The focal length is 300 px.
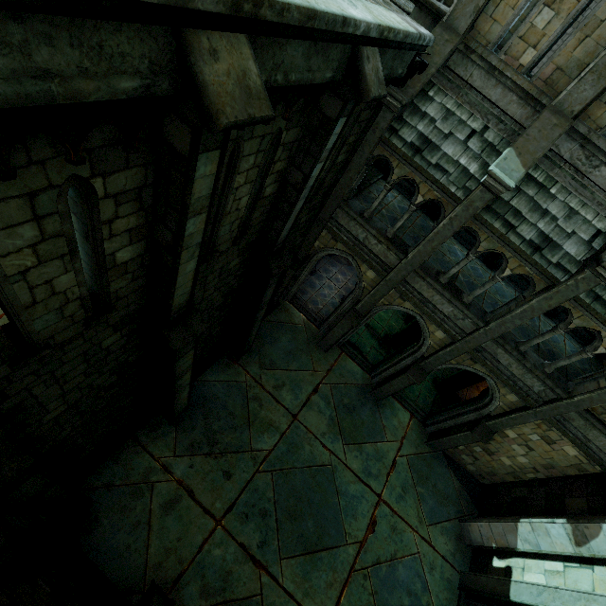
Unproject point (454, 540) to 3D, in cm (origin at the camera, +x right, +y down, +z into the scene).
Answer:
(580, 905, 1155)

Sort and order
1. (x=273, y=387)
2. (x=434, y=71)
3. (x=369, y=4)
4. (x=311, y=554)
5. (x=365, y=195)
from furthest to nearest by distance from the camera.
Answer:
(x=365, y=195) → (x=273, y=387) → (x=311, y=554) → (x=434, y=71) → (x=369, y=4)

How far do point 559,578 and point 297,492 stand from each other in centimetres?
795

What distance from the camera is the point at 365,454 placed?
11953mm

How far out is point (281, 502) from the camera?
986 cm

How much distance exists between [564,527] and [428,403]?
6315 millimetres

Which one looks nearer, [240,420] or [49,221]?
[49,221]

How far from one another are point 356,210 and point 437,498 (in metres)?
11.7

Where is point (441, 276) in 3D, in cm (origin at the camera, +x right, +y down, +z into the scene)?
(442, -86, 966)

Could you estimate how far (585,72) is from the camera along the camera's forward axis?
6.43 metres

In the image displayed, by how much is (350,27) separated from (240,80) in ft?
7.27

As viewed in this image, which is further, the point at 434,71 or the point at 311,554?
the point at 311,554

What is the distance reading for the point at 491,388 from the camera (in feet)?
35.2

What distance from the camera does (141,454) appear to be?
903 cm

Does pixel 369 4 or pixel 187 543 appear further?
pixel 187 543

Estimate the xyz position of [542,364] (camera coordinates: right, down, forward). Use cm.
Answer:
(747, 191, 946)

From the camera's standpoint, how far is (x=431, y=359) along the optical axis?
11.1 meters

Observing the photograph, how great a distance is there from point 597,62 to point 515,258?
167 inches

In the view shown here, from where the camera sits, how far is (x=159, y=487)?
28.9ft

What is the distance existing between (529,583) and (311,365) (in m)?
9.46

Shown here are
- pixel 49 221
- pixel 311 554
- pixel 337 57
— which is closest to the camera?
pixel 49 221

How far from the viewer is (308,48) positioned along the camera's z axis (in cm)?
374

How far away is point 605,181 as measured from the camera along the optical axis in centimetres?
728
